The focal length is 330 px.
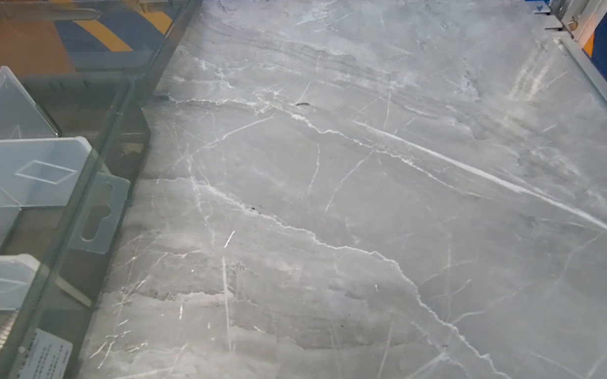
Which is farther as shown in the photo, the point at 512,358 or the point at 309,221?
the point at 309,221

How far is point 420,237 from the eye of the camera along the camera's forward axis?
0.201m

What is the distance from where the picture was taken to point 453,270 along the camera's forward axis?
0.615ft

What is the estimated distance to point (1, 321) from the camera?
0.174 metres

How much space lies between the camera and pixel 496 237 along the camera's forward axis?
0.654ft

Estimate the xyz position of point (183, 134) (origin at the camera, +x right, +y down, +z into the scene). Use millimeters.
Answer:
(-92, -39, 259)

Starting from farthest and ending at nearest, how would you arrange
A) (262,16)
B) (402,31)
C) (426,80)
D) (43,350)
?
(262,16) → (402,31) → (426,80) → (43,350)

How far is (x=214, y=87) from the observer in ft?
0.952

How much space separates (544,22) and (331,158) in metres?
0.266

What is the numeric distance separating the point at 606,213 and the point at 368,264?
155mm

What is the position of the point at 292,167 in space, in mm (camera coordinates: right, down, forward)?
(-8, -13, 236)

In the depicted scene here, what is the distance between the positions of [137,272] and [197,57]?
0.662 ft

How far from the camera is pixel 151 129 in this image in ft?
0.864

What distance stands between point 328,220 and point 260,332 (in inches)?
2.97

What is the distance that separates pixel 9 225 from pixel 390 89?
0.931 feet

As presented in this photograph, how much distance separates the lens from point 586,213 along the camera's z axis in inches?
8.19

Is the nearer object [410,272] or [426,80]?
[410,272]

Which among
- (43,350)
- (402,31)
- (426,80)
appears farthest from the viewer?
(402,31)

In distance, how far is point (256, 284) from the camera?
185 mm

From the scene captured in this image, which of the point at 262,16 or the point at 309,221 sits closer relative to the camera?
the point at 309,221

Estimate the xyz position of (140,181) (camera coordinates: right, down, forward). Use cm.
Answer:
(-11.3, -0.4, 23.3)

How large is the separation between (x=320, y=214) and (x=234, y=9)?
0.854ft

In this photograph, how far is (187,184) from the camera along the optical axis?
0.229m
